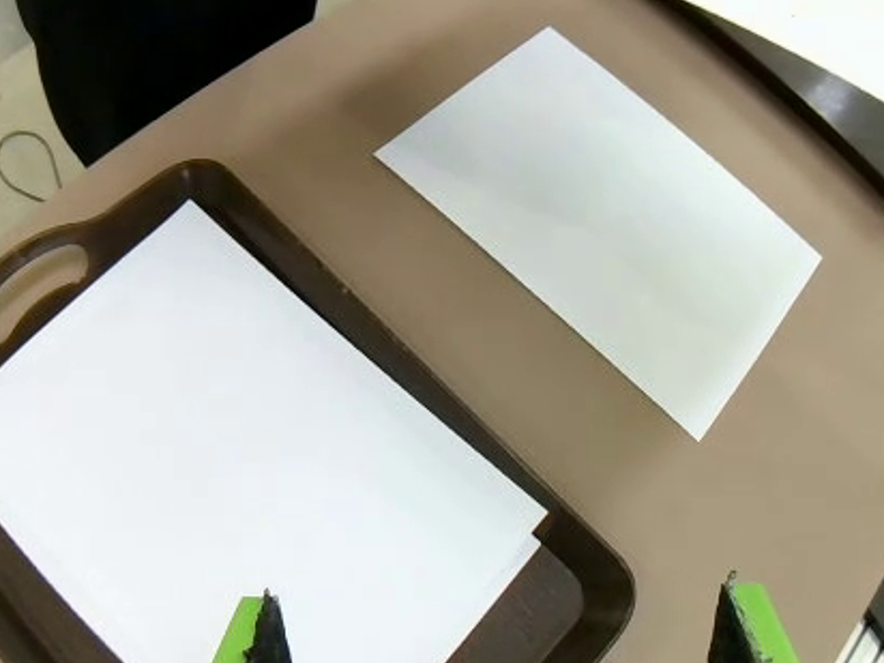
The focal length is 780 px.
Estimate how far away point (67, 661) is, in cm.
36.0
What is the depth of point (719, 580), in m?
0.47
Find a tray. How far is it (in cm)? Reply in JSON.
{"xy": [541, 638], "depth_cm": 42.8}
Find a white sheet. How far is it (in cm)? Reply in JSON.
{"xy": [556, 168], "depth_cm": 55.4}
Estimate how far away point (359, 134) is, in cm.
52.5
